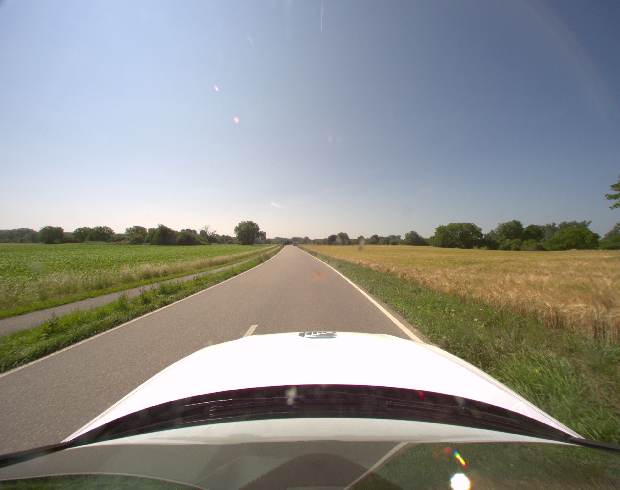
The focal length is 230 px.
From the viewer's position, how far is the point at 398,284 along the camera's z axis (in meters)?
8.09

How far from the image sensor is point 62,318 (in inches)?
200

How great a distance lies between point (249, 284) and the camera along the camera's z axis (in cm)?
990

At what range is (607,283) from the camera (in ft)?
21.1

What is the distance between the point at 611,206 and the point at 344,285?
30.6m

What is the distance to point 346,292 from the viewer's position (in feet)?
24.9

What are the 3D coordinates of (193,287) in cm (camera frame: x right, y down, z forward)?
(-458, 164, 877)

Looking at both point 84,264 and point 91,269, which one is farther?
point 84,264

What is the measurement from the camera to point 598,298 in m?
3.81

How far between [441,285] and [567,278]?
4.38 meters

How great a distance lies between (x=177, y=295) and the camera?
769 centimetres

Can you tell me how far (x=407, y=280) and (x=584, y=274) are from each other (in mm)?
6407

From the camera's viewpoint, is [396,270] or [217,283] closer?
[217,283]

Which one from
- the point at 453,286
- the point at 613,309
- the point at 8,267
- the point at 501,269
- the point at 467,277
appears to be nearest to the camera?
the point at 613,309

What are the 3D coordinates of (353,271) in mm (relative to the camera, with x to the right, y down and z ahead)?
(2023, 1428, 12060)

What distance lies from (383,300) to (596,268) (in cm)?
1118

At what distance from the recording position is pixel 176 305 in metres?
6.69

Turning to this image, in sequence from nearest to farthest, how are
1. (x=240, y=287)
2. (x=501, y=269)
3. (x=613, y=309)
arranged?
(x=613, y=309) → (x=240, y=287) → (x=501, y=269)

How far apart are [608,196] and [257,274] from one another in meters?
32.0

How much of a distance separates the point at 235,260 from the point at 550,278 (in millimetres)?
29319

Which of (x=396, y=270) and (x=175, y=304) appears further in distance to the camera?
(x=396, y=270)

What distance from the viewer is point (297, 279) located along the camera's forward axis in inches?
433

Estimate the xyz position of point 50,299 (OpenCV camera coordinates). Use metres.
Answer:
(-8.98, 1.88, 7.88)
